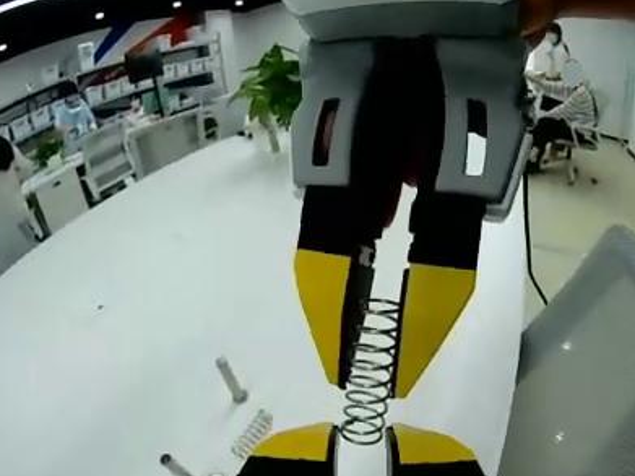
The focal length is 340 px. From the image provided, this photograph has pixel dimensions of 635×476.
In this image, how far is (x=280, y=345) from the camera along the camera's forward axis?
0.369 meters

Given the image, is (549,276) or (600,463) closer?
(600,463)

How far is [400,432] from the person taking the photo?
9.1cm

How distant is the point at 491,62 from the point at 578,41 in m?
5.666

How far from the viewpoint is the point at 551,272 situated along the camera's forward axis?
1584mm

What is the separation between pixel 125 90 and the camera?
465.6 centimetres

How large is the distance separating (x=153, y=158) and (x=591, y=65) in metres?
5.674

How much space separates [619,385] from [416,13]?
0.275 metres

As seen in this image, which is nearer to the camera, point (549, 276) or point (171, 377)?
point (171, 377)

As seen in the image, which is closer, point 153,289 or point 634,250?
point 634,250

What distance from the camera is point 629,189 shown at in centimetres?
236.7

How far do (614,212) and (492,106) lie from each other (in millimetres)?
3056

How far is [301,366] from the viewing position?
1.112 feet

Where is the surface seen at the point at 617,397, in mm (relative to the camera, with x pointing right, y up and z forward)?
(219, -115, 160)

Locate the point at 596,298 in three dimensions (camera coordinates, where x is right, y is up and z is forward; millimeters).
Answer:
(251, -50, 232)

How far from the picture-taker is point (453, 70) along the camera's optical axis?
10.1 centimetres

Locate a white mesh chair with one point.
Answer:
(596,369)

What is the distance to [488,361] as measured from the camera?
0.983 feet
